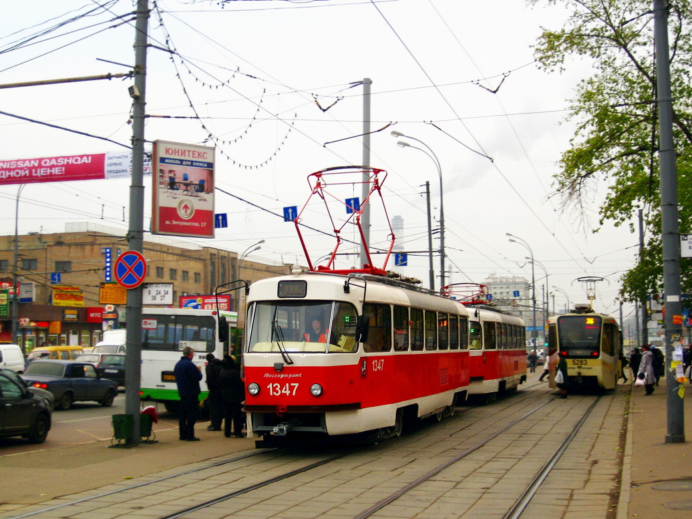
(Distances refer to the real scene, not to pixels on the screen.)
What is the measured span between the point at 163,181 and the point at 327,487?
729 cm

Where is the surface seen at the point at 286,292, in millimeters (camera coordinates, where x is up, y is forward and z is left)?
(-531, 12470, 969)

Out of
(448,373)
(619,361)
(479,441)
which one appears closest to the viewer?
(479,441)

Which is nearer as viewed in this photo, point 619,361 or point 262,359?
point 262,359

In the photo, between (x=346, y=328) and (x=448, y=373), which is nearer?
(x=346, y=328)

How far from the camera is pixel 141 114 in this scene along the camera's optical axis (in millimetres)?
14124

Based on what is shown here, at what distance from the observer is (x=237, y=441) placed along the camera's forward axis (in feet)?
47.7

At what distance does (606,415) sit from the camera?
20.3 meters

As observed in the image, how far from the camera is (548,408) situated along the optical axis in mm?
22599

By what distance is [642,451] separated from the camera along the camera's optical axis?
1255 centimetres

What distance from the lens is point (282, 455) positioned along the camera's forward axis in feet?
40.6

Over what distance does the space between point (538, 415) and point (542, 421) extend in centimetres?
171

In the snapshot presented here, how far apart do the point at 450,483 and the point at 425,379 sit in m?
6.02

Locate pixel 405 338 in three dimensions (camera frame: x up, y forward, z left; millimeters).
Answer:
(-1514, 14646, -1126)

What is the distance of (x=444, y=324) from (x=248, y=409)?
694cm

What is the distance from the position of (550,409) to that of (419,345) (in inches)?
337

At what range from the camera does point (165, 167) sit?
47.4 feet

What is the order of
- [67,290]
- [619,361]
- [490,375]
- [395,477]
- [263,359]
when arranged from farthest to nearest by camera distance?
[67,290]
[619,361]
[490,375]
[263,359]
[395,477]

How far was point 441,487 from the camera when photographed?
9.58m

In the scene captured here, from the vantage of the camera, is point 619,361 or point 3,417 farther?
point 619,361

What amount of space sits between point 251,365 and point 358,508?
447 centimetres

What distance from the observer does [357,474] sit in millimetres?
10554

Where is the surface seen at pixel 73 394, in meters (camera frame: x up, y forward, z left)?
(-4.07, 23.22, 8.23)
